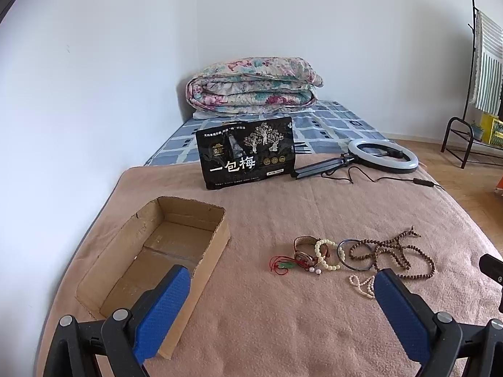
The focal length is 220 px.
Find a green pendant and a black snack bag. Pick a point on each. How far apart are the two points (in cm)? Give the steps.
Green pendant: pixel (284, 265), depth ≈ 34.9 cm
Black snack bag: pixel (248, 156), depth ≈ 52.7 cm
Offset across the image ≈ 23.0 cm
Depth offset = 52.7 − 34.9 = 17.8 cm
Total distance = √(offset across the image² + depth offset²) = √(23.0² + 17.8²) = 29.1 cm
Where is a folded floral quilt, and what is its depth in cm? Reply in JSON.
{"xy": [253, 85], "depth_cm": 106.6}
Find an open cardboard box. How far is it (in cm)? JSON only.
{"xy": [163, 245], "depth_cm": 36.8}
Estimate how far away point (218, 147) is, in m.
0.492
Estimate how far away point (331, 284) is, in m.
0.319
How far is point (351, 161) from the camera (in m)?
0.632
